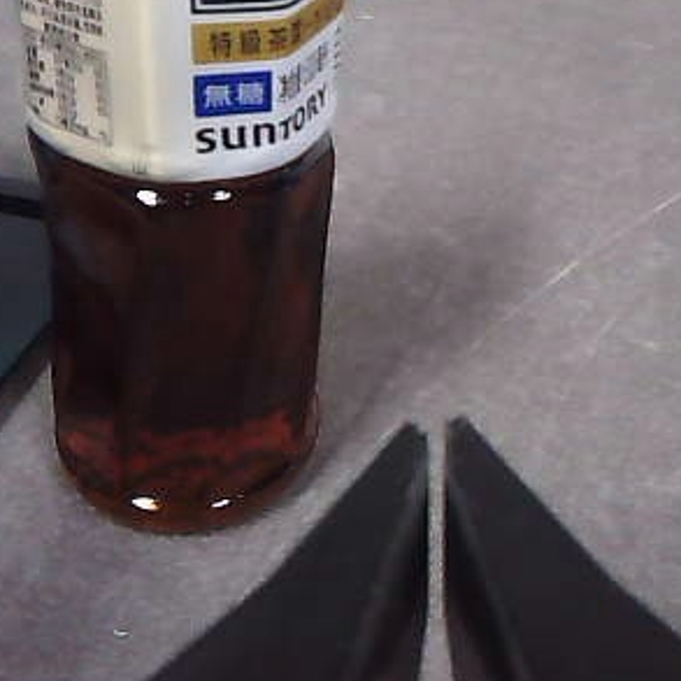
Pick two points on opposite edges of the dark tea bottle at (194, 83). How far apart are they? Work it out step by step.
Real span ≈ 5.6 cm
Edges: (27, 101), (335, 69)
Apparent span = √((335 - 27)² + (101 - 69)²) = 310 px
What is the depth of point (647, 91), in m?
0.47
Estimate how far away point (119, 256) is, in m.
0.20
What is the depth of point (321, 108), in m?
0.21
